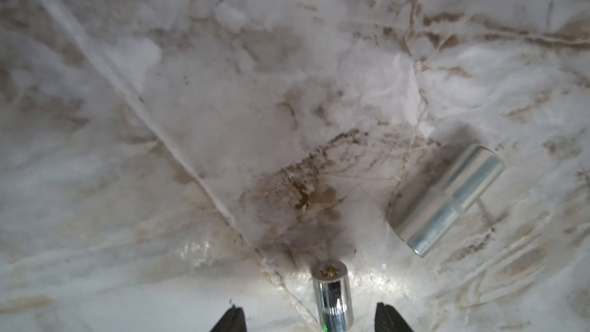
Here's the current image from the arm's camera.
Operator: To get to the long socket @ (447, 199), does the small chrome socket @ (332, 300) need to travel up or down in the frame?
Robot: up
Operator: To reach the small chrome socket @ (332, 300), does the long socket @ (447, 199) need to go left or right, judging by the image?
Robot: left
